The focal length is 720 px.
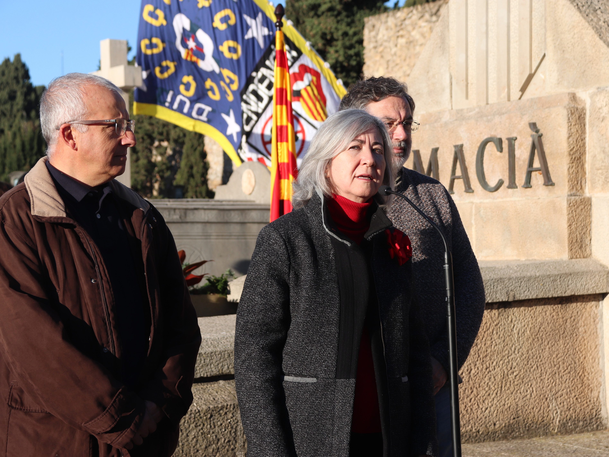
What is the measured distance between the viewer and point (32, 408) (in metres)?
1.92

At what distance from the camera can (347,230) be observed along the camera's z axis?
2.11 meters

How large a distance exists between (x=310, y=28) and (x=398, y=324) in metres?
23.2

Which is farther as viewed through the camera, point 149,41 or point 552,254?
point 149,41

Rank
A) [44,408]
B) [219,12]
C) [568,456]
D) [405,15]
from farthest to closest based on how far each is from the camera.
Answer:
1. [405,15]
2. [219,12]
3. [568,456]
4. [44,408]

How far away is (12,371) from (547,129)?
11.3 feet

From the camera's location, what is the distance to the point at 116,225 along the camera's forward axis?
2.16 meters

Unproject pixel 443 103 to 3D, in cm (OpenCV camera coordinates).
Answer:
(100, -89, 514)

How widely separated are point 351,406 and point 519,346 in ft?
7.83

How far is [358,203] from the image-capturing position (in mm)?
2132

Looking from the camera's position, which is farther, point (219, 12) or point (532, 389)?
point (219, 12)

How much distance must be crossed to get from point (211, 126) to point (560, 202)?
5.14m

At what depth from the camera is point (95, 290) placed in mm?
1982

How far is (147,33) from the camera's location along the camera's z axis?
28.4 feet

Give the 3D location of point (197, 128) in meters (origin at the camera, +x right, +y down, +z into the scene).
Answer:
(-1.27, -1.19, 8.59)

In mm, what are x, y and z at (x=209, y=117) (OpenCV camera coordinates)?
(-1135, -1324, 8623)

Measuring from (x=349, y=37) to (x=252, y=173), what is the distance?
15286mm

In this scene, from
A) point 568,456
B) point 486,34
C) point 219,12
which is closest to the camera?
point 568,456

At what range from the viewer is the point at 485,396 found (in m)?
3.91

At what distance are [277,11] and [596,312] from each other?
2.99 meters

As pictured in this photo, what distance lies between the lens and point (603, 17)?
176 inches

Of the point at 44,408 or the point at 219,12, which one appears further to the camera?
the point at 219,12

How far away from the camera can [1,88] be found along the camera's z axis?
178 ft
